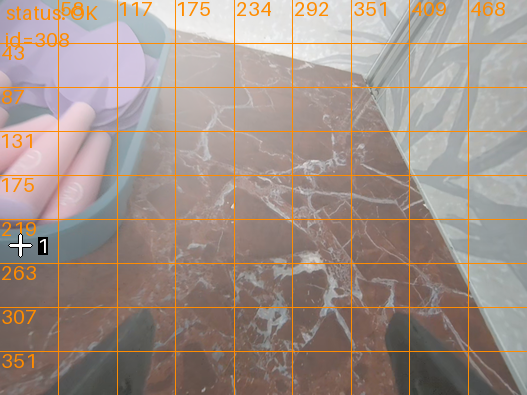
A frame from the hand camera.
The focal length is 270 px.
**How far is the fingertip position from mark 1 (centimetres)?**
14.3 centimeters

